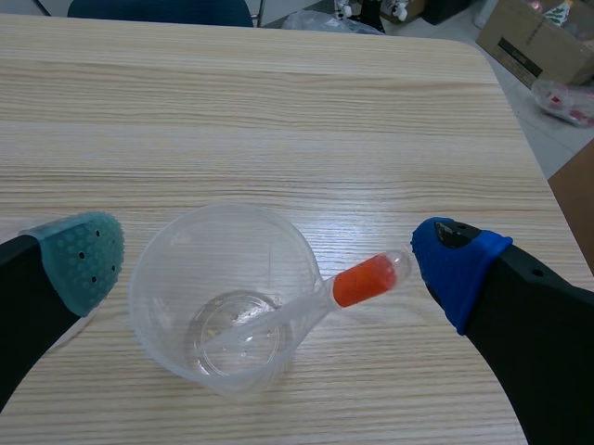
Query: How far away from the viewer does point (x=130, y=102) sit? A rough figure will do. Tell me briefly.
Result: Maybe 13 inches.
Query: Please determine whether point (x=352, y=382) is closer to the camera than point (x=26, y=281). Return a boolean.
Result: False
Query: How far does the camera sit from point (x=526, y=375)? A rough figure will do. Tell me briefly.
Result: 3 inches, roughly.
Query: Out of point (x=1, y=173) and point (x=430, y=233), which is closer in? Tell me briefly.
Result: Point (x=430, y=233), by the look of it.
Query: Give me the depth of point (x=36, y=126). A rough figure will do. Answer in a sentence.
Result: It's roughly 12 inches from the lens.
